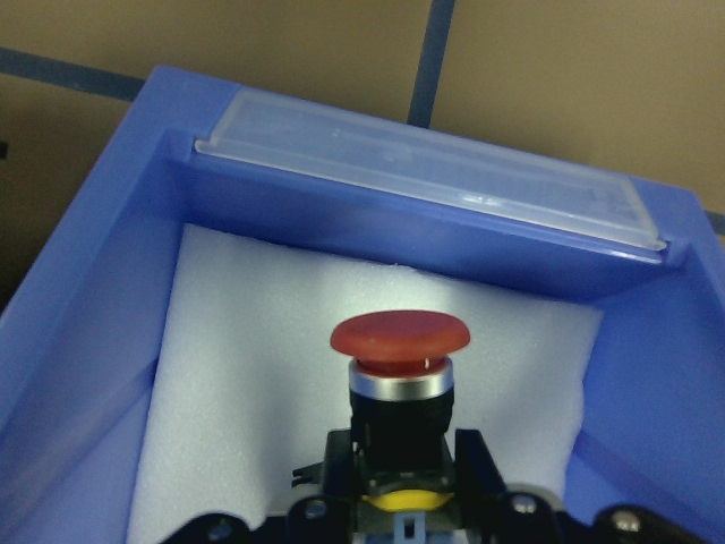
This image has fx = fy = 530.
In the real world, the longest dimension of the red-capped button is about four centimetres.
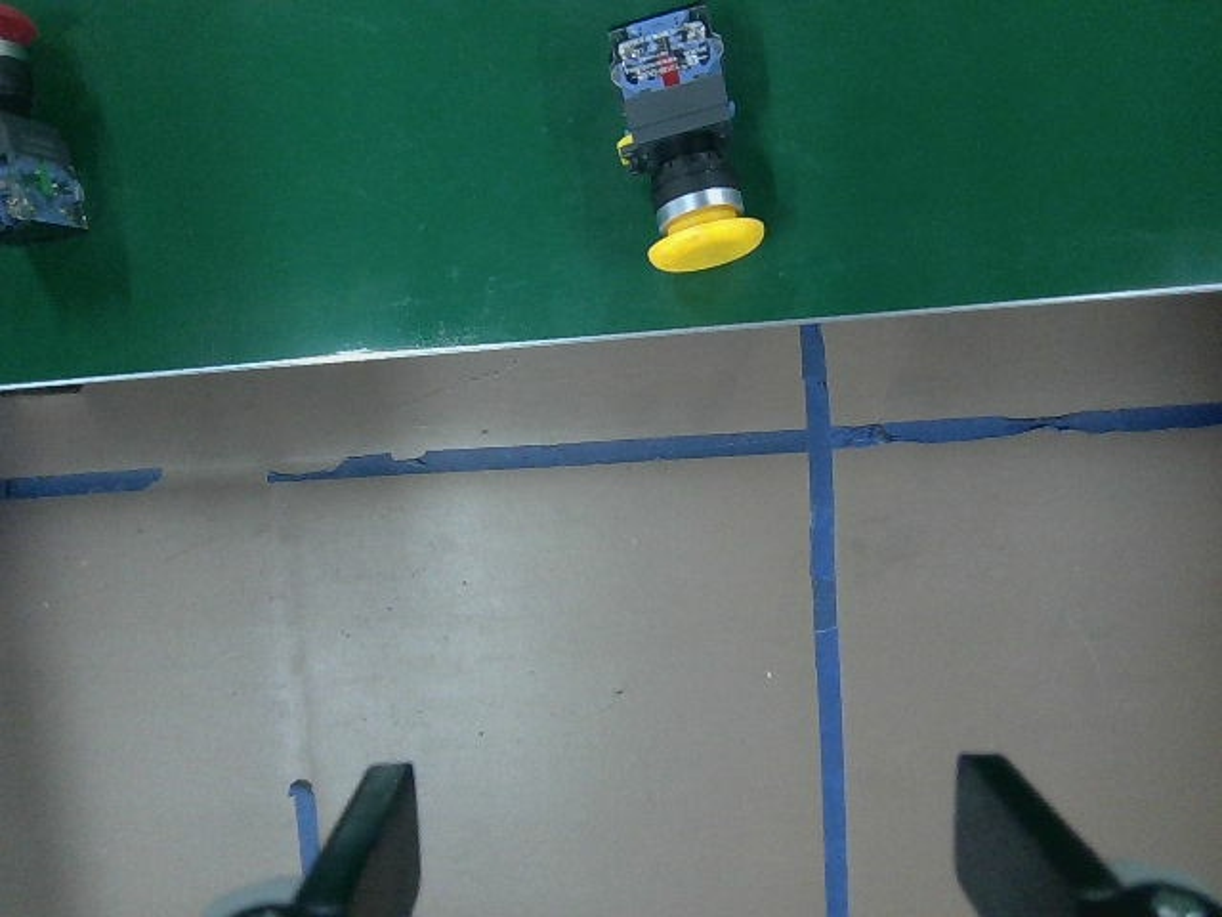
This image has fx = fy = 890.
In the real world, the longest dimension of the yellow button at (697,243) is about four centimetres.
